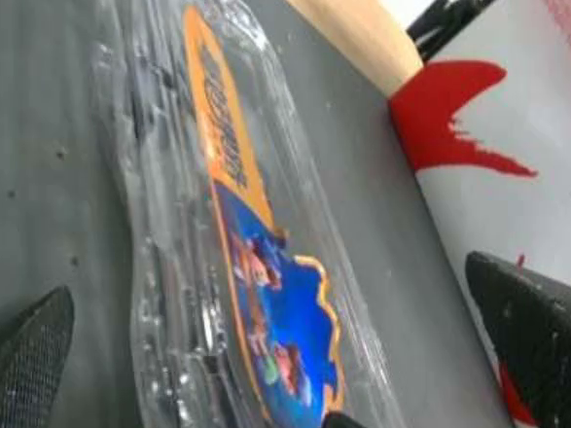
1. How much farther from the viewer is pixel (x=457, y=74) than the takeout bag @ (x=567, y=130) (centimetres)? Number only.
7
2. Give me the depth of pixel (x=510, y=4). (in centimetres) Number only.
43
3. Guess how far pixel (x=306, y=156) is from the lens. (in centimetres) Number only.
29
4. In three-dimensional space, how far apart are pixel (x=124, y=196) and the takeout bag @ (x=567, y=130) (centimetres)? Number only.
34
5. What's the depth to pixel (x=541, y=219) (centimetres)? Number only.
38
